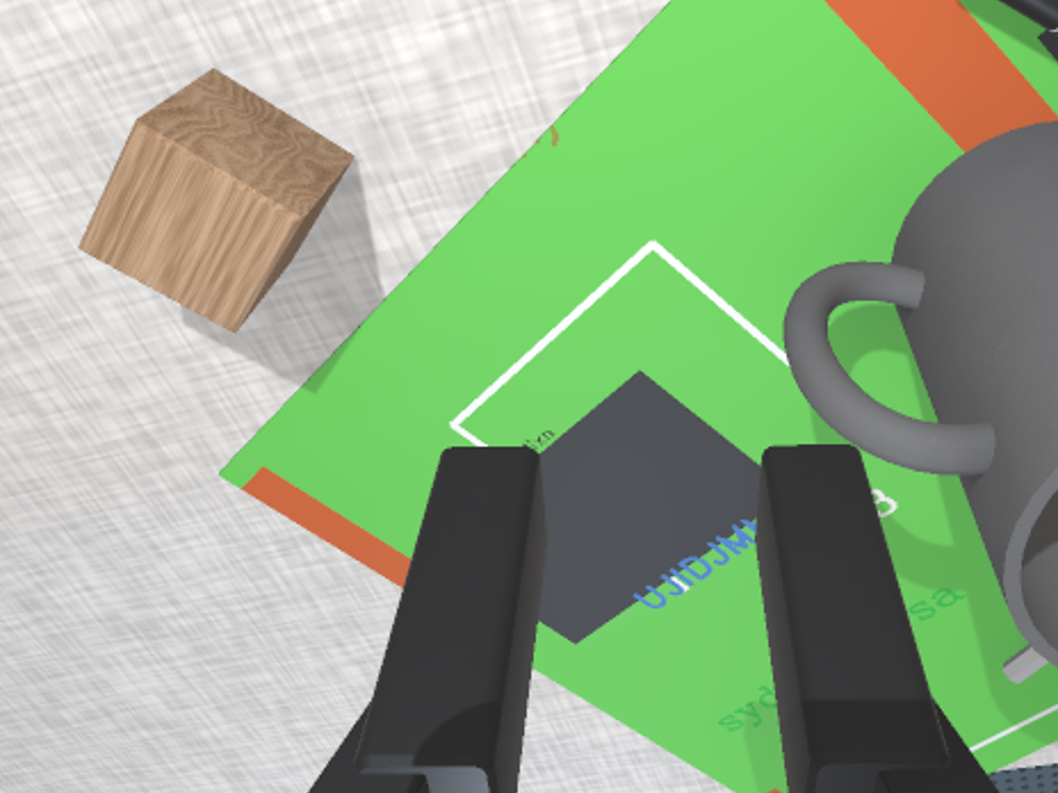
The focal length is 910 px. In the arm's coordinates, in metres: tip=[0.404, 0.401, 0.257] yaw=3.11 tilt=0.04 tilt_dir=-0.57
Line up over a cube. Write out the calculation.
Cube: pixel (213, 197)
Going straight down, the gripper lands at: (673, 42)
Gap right in the picture ≈ -0.104 m
Gap up in the picture ≈ -0.025 m
Picture right, in the arm's axes = (cos(yaw), sin(yaw)) = (cos(3.11), sin(3.11)) = (-1.000, 0.032)
Picture up, in the arm's axes = (-sin(yaw), cos(yaw)) = (-0.032, -1.000)
Move = gap right · picture right + gap up · picture up = -0.104 · (-1.000, 0.032) + (-0.025) · (-0.032, -1.000) = (0.105, 0.022) m
New position = tip + move = (0.404, 0.401) + (0.105, 0.022) = (0.509, 0.423) m
Length of the move = √(0.105² + 0.022²) = 0.107 m
Lined up before moving (within 0.02 m)? 0.107 ≥ 0.02, so no
